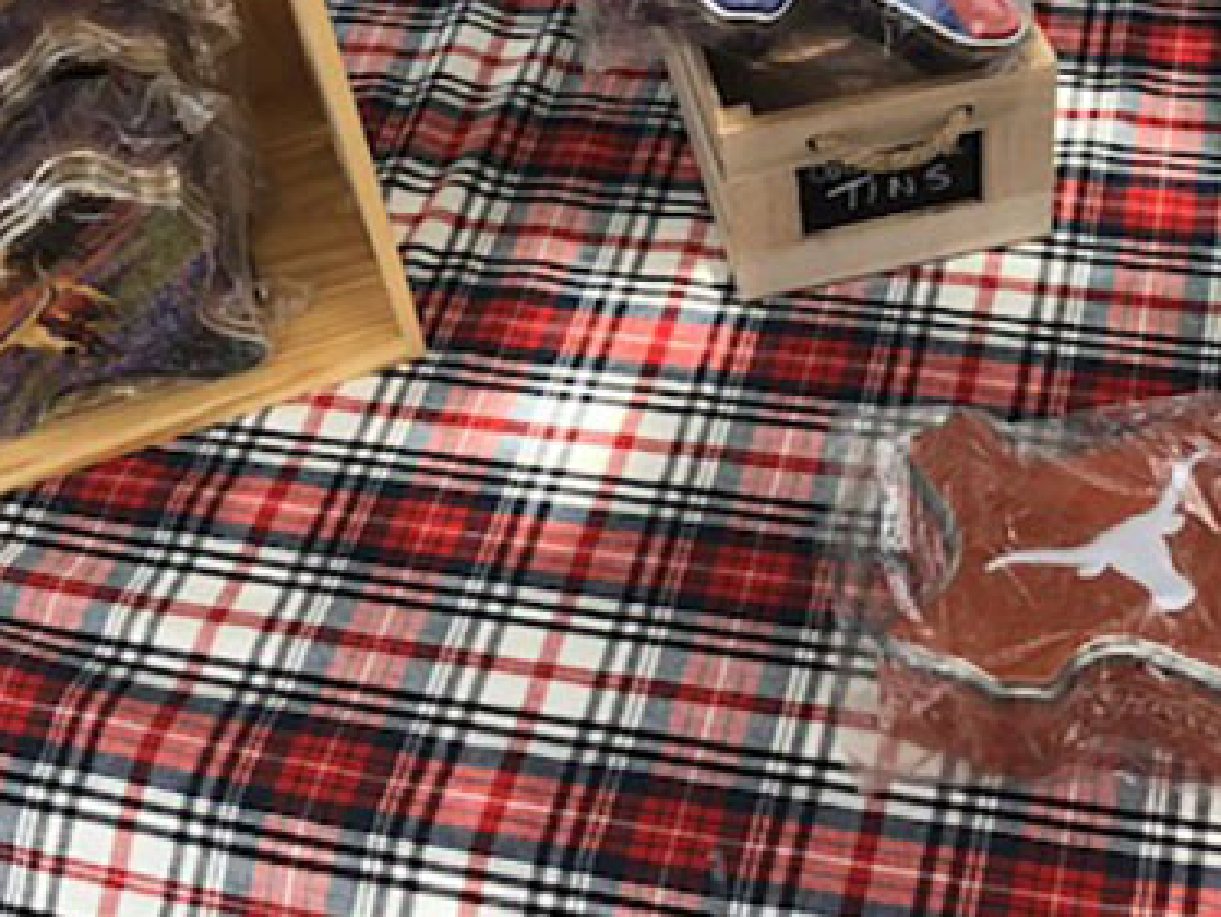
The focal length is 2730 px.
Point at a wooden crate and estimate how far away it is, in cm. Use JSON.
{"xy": [869, 168], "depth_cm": 134.0}
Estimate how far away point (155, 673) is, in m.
1.255
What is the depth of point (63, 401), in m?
1.343
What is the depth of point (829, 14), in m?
1.290
